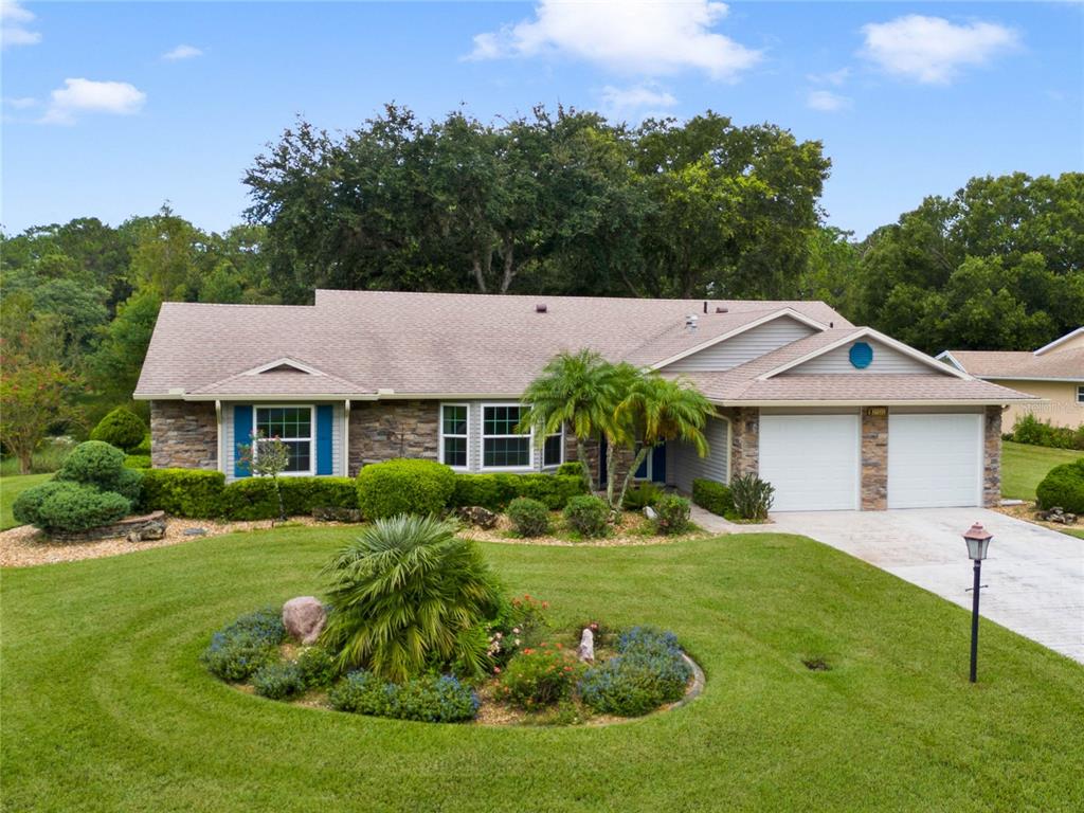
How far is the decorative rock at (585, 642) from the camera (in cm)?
805.5
